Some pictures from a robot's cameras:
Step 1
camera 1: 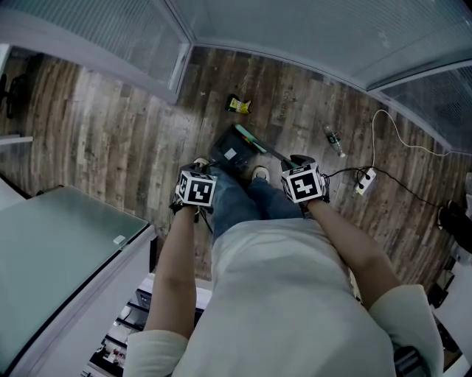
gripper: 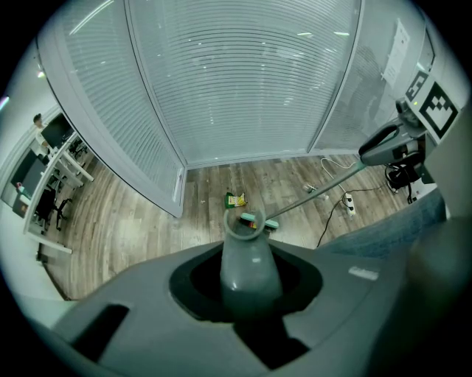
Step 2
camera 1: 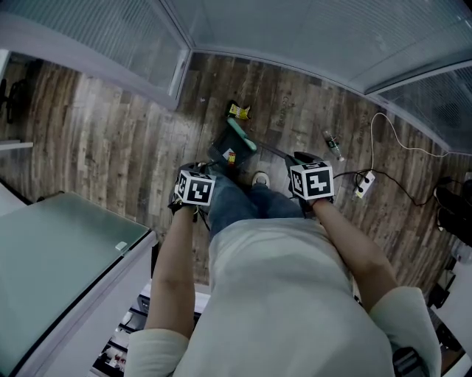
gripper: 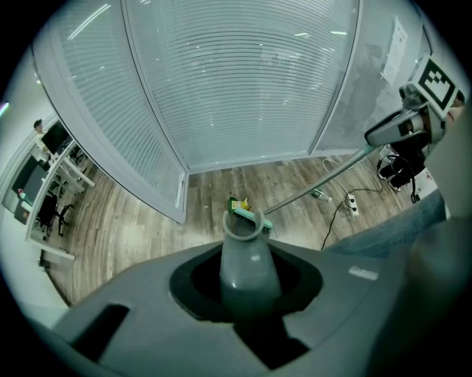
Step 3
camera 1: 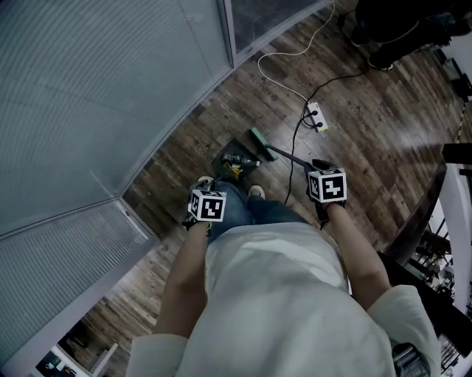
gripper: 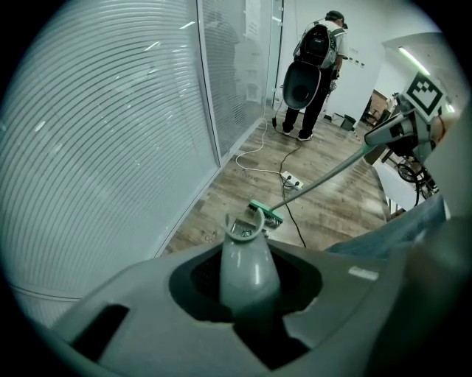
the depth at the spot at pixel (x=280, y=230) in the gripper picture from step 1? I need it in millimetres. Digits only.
690
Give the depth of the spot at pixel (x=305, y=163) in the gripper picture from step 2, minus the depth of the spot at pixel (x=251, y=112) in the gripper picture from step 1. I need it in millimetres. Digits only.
359
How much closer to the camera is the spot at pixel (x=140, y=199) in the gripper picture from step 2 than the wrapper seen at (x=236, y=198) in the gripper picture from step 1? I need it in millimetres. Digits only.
383
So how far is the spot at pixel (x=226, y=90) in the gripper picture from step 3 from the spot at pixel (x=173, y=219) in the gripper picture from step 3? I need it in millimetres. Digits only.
981
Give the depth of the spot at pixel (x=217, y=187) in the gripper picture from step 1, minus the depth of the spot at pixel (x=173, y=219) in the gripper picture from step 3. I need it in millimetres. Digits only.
187
